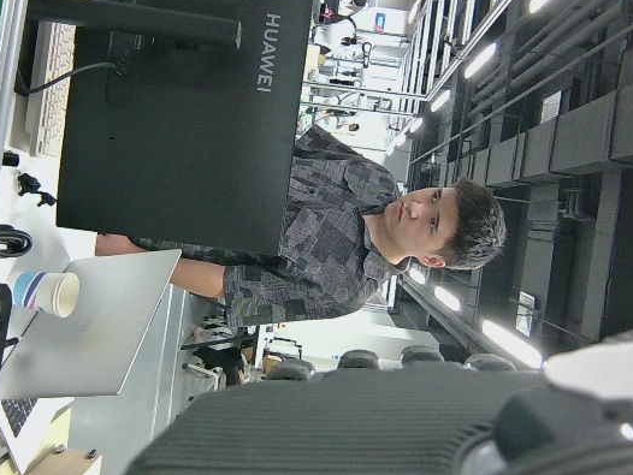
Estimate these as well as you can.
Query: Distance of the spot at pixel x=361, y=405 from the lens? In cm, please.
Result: The depth is 9.3 cm.
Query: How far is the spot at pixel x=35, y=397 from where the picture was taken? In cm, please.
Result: Estimated at 86.8 cm.
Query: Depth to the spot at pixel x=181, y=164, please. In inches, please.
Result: About 30.0 in from the camera.
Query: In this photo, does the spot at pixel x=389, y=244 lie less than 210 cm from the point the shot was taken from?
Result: Yes
